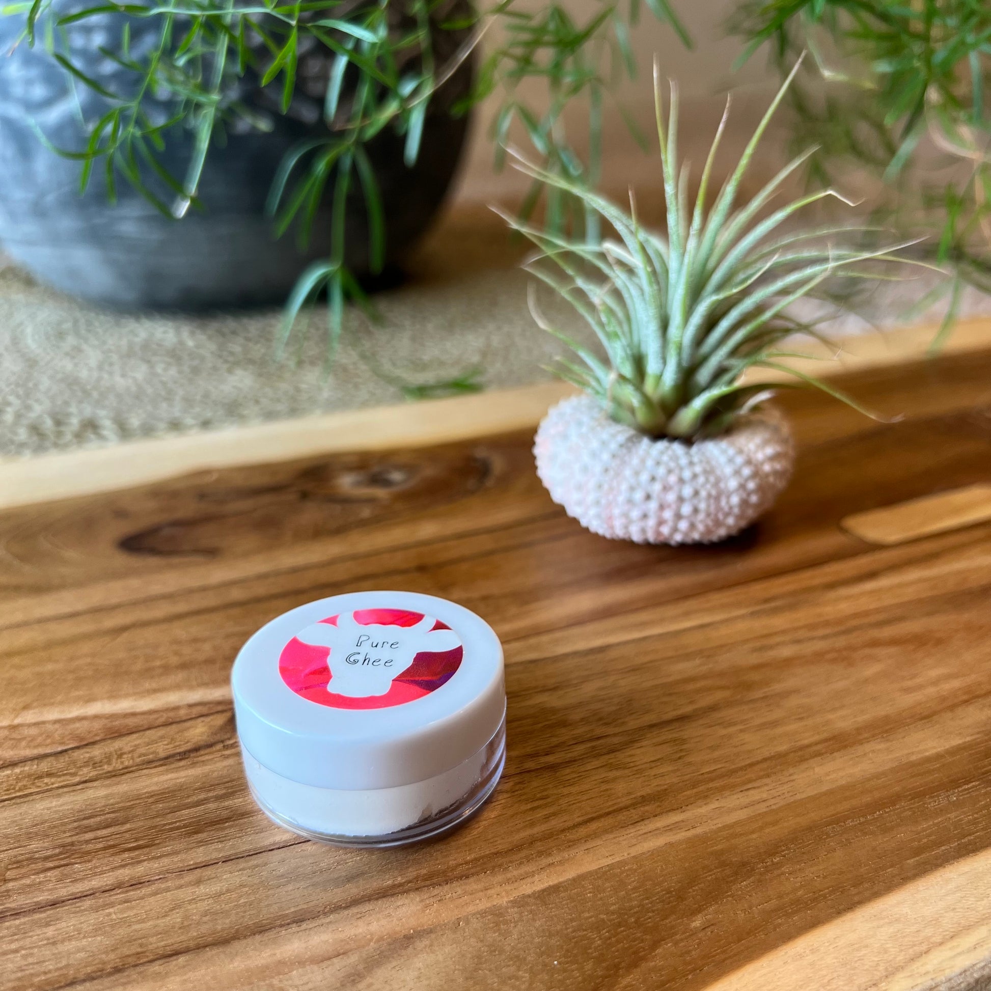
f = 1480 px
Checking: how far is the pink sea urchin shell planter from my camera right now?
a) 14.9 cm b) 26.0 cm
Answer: b
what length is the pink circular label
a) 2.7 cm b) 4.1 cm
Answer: a
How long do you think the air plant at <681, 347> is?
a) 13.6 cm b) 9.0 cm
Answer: b
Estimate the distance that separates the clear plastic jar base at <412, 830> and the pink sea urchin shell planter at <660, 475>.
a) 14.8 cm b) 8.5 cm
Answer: b
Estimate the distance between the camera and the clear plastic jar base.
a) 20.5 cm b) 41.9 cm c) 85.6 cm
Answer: a
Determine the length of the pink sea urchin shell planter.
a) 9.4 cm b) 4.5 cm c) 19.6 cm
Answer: b
